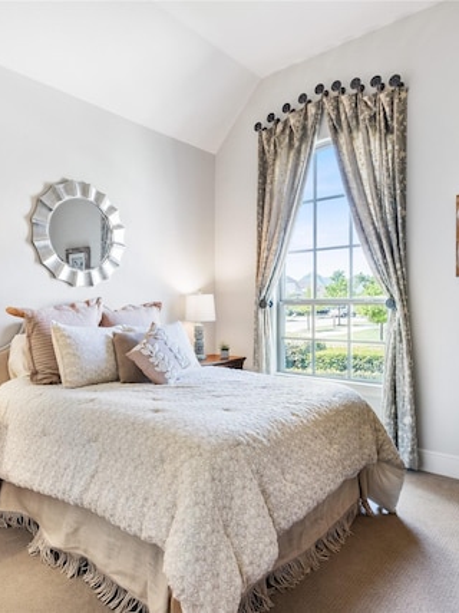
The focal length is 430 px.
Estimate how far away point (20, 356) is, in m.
2.75
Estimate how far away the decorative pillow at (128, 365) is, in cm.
257.4
